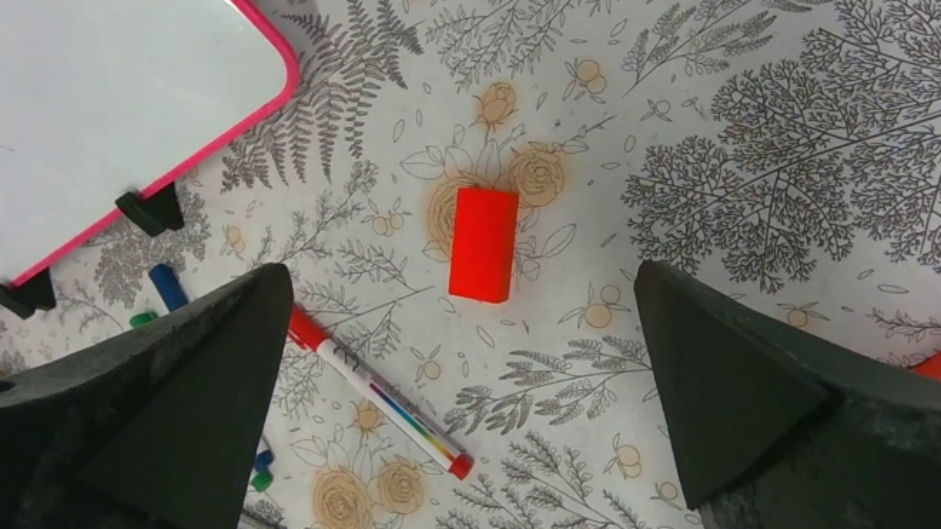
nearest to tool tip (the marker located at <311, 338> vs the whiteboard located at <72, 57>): the marker
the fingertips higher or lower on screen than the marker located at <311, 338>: higher
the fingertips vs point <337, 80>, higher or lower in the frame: lower
